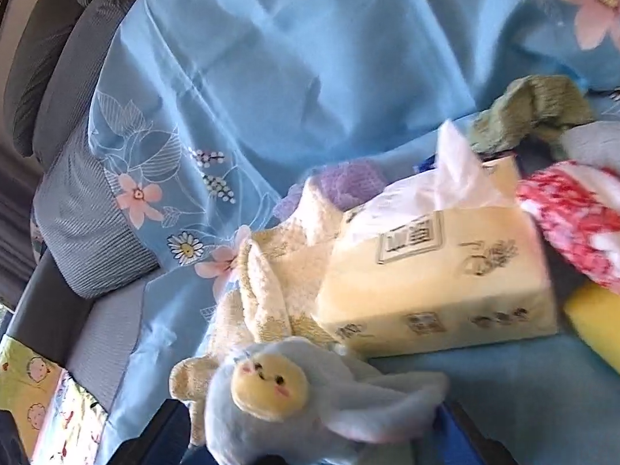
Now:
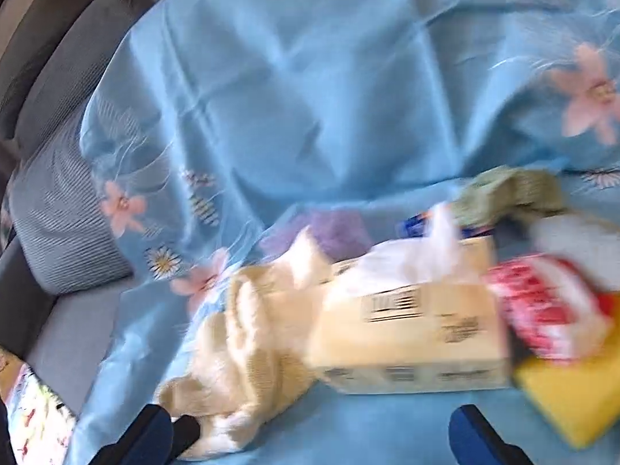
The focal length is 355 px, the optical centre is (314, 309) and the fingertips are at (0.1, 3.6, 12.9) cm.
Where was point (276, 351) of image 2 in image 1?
[290, 317]
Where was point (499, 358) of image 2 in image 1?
[540, 289]
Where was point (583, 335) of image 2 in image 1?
out of view
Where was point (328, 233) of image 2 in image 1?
[339, 187]
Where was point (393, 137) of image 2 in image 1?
[396, 79]
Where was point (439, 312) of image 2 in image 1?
[461, 240]
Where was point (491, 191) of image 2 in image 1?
[506, 104]
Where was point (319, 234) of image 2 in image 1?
[330, 190]
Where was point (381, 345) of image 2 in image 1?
[397, 288]
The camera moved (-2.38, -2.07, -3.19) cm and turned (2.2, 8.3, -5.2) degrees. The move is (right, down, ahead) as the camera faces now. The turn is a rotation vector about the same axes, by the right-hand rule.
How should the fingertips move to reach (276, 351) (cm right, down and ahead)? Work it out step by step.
In image 1: (290, 317)
Lens distortion: small
With the camera's turn undone = (290, 317) rotated by (-2.2, -8.3, 5.2) degrees = (236, 326)
Disparity in x = 236 − 276 = -40 px
Pixels from centre = 236 − 314 = -78 px
Depth = (focal length × move right − pixels from centre × move ahead) / disparity = (355 × (-2.38) − (-78) × (-3.19)) / (-40) = (-844.9 − 248.82) / (-40) = -1093.72 / (-40) = 27.3 cm
Right of the camera = (x − centre x) × depth / focal length = (276 − 314) × 27.3 / 355 = -2.9 cm
Down from the camera = (y − centre y) × depth / focal length = (351 − 309) × 27.3 / 355 = 3.2 cm
From the fingertips = (right, down, depth) − fingertips = (-2.9, 3.2, 27.3) − (0.1, 3.6, 12.9) = (-3.0, -0.4, 14.4) cm
Between the fingers? no
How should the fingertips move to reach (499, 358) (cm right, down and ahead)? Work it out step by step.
In image 1: (540, 289)
Lens distortion: too large to triangulate
Depth ≈ 16.3 cm
Right of the camera ≈ 9.5 cm
Down from the camera ≈ 2.5 cm
From the fingertips = (right, down, depth) − fingertips = (9.5, 2.5, 16.3) − (0.1, 3.6, 12.9) = (9.4, -1.1, 3.4) cm
Between the fingers? no
